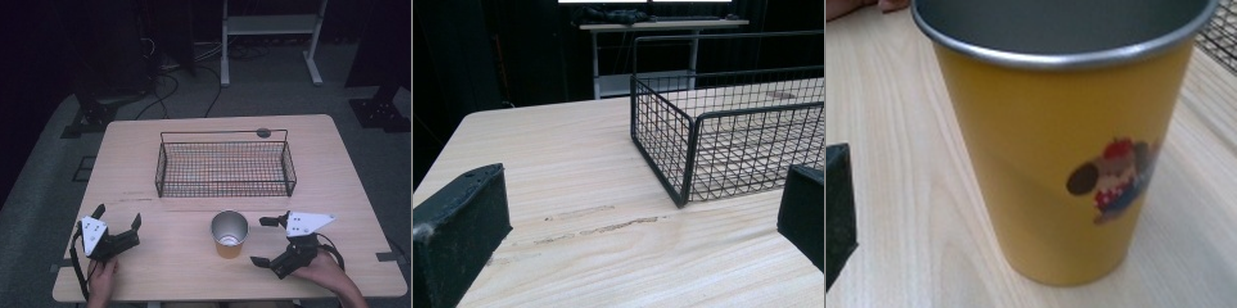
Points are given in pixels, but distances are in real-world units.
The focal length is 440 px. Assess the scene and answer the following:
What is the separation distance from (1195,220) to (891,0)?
30.3 cm

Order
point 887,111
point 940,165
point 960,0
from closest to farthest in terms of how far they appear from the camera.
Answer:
1. point 960,0
2. point 940,165
3. point 887,111

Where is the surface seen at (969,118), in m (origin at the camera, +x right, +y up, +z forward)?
(-0.017, 0.010, 0.120)

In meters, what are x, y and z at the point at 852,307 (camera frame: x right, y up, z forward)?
(-0.071, -0.061, 0.176)

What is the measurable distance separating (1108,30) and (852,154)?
0.521 ft

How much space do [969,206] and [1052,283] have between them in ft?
0.19

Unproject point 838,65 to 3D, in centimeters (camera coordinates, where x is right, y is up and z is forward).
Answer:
(-14.2, 6.5, 31.5)

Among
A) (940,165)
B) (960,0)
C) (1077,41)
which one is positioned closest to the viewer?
(960,0)

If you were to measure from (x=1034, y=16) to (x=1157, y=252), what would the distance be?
11.0 centimetres

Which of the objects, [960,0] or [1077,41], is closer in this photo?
[960,0]

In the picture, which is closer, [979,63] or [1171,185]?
[979,63]

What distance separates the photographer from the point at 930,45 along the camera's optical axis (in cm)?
33.0

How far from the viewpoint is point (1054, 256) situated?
159 mm

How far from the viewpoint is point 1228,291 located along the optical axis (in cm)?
17.5

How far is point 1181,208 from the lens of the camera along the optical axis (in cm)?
20.5

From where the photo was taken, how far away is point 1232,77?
0.28m

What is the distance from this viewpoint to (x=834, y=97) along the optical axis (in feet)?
0.93

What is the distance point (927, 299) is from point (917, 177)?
0.07 m

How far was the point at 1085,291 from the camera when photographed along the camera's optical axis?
177mm

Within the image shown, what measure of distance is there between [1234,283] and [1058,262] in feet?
0.24

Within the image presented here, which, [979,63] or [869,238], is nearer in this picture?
[979,63]

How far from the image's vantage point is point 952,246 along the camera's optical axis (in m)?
0.20

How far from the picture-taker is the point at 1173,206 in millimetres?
206
